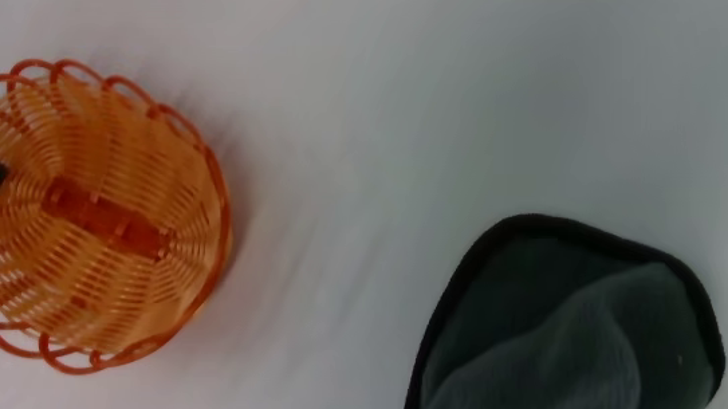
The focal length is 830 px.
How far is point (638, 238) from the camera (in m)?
0.344
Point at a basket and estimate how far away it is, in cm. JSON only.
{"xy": [105, 219], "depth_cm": 37.4}
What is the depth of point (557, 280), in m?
0.337
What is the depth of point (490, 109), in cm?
35.7
